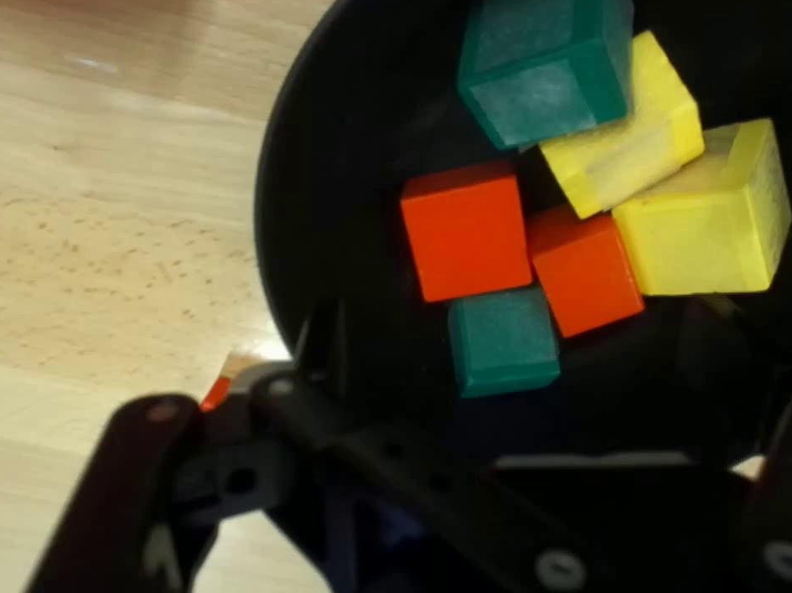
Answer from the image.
the green cube broader than 0.08 m
Nope
